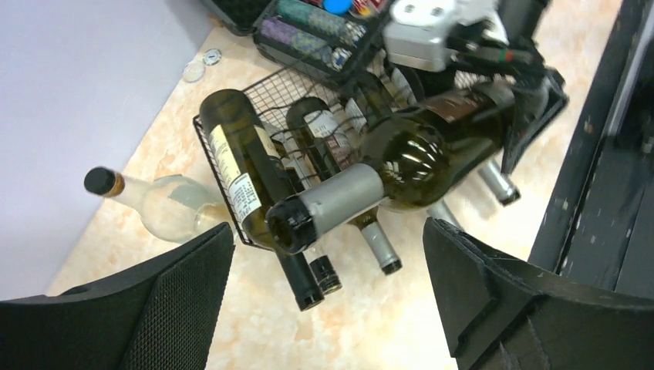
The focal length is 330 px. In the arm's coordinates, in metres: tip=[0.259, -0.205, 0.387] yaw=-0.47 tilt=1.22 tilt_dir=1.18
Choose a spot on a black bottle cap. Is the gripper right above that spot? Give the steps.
Black bottle cap: at (101, 176)
Where the gripper would land: (391, 281)
Error right in the picture ≈ -0.264 m
Error up in the picture ≈ 0.088 m
Picture right, in the arm's axes = (cos(yaw), sin(yaw)) = (cos(-0.47), sin(-0.47)) = (0.892, -0.453)
Picture up, in the arm's axes = (-sin(yaw), cos(yaw)) = (0.453, 0.892)
Move = error right × picture right + error up × picture up = -0.264 × (0.892, -0.453) + 0.088 × (0.453, 0.892) = (-0.196, 0.198) m
Target = tip + move = (0.259, -0.205) + (-0.196, 0.198) = (0.063, -0.007) m
Distance to move = √((-0.196)² + 0.198²) = 0.279 m
Lined up (within 0.02 m)? 0.279 ≥ 0.02, so no
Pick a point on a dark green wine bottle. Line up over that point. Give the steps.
Dark green wine bottle: at (316, 131)
Where the gripper would land: (391, 281)
Error right in the picture ≈ -0.089 m
Error up in the picture ≈ 0.208 m
Picture right, in the arm's axes = (cos(yaw), sin(yaw)) = (cos(-0.47), sin(-0.47)) = (0.892, -0.453)
Picture up, in the arm's axes = (-sin(yaw), cos(yaw)) = (0.453, 0.892)
Move = error right × picture right + error up × picture up = -0.089 × (0.892, -0.453) + 0.208 × (0.453, 0.892) = (0.015, 0.226) m
Target = tip + move = (0.259, -0.205) + (0.015, 0.226) = (0.274, 0.021) m
Distance to move = √(0.015² + 0.226²) = 0.226 m
Already lined up (within 0.02 m)? 0.226 ≥ 0.02, so no
